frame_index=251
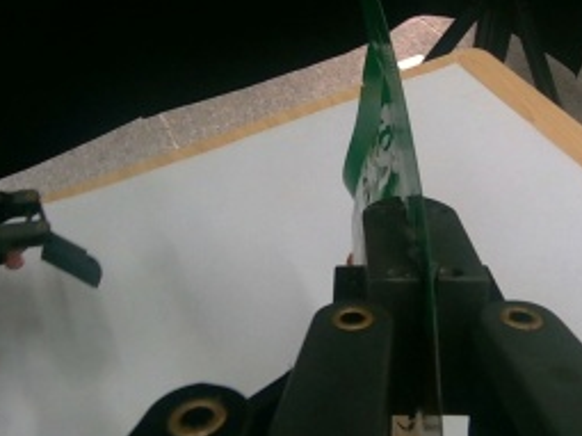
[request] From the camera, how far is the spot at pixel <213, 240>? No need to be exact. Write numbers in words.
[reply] Forty-two centimetres
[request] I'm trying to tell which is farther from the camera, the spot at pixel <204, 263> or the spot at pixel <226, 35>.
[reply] The spot at pixel <226, 35>
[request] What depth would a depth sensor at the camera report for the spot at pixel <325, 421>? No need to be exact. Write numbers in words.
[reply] Five centimetres
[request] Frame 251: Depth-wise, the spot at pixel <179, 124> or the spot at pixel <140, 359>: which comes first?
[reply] The spot at pixel <140, 359>
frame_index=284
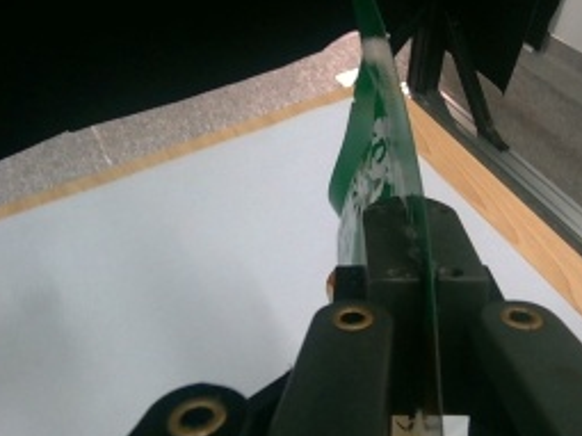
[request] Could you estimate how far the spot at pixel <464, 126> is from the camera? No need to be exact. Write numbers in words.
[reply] One hundred fifty centimetres
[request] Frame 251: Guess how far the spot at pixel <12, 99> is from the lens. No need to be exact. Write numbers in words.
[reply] Ninety-four centimetres
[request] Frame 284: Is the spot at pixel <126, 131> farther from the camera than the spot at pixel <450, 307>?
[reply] Yep
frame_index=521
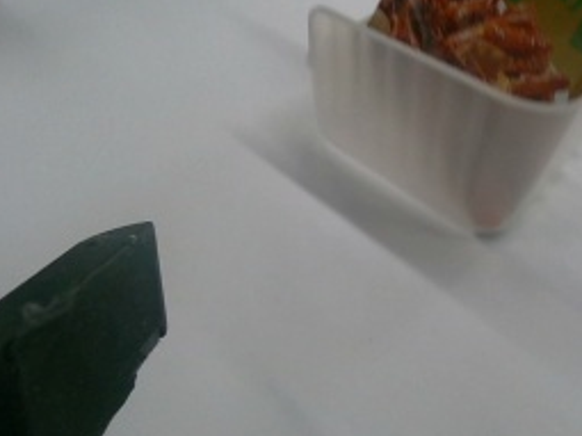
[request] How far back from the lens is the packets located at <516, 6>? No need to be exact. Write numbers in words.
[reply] Twenty centimetres
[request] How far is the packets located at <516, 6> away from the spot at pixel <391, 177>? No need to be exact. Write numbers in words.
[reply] Ten centimetres
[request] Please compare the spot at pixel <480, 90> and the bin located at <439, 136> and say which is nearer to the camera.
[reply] The spot at pixel <480, 90>
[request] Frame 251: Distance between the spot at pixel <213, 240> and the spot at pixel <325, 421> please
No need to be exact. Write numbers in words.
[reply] Thirty-seven centimetres
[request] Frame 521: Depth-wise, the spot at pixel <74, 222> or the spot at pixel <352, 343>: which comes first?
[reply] The spot at pixel <352, 343>
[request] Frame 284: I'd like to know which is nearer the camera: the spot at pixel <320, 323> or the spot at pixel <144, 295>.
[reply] The spot at pixel <320, 323>
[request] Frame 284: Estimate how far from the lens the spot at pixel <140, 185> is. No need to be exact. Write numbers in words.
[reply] Fifty centimetres
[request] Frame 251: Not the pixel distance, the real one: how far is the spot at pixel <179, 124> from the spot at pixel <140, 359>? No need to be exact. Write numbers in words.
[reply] One hundred thirty-six centimetres
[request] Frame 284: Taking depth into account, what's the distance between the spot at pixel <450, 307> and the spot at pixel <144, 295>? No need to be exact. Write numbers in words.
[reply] Thirty-seven centimetres
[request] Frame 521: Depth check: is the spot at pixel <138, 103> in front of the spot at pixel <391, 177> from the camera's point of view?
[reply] Nope
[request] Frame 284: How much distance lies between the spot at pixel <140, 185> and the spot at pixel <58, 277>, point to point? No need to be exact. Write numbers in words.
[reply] Eleven centimetres
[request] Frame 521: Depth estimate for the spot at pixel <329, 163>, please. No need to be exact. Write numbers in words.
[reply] Twenty-nine centimetres
